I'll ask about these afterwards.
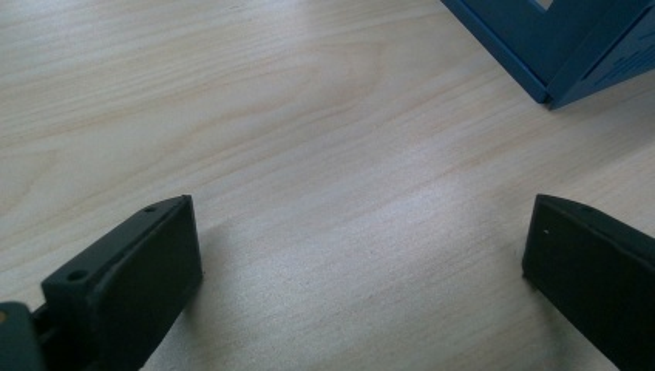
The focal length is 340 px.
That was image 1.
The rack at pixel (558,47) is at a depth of eleven centimetres.
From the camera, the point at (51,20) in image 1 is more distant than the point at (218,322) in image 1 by six centimetres.
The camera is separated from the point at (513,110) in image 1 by thirteen centimetres.
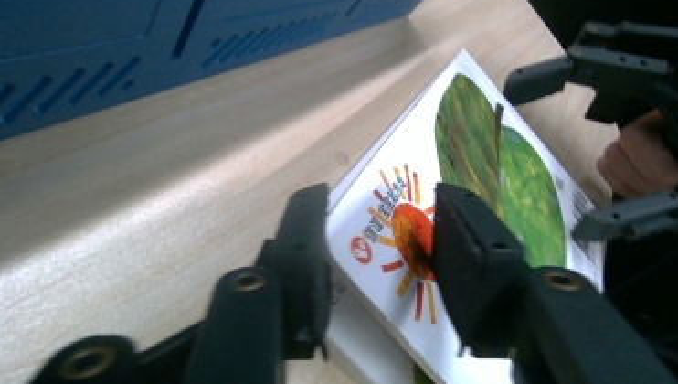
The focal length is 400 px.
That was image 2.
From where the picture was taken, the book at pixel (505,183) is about eighteen centimetres away.
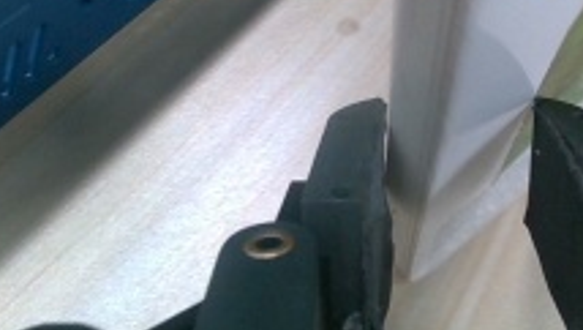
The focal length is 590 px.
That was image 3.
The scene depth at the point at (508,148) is eleven centimetres.
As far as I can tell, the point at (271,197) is fifteen centimetres from the camera.
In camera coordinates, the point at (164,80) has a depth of sixteen centimetres.
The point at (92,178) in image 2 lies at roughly ten centimetres from the camera.
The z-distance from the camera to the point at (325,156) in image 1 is twelve centimetres.
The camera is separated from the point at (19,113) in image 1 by thirteen centimetres.
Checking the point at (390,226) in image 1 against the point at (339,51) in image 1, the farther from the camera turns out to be the point at (339,51) in image 1.
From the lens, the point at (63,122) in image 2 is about ten centimetres away.
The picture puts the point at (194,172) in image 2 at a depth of eleven centimetres.
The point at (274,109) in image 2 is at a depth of fourteen centimetres.
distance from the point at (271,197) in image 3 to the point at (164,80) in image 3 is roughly four centimetres
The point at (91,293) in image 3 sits fourteen centimetres from the camera.
